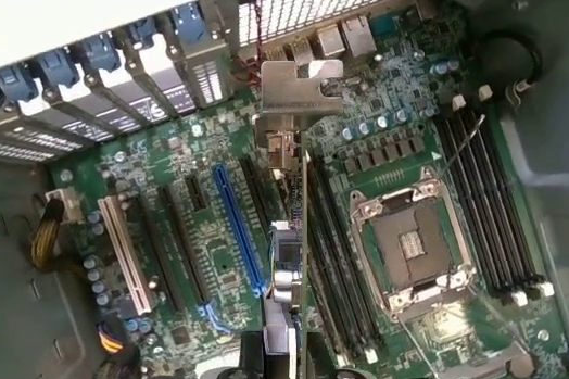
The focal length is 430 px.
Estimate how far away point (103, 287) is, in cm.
30.4
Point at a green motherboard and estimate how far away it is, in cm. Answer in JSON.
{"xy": [375, 149], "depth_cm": 30.8}
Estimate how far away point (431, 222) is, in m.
0.311
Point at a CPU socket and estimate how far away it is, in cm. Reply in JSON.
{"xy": [406, 230], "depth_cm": 31.0}
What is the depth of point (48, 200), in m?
0.284
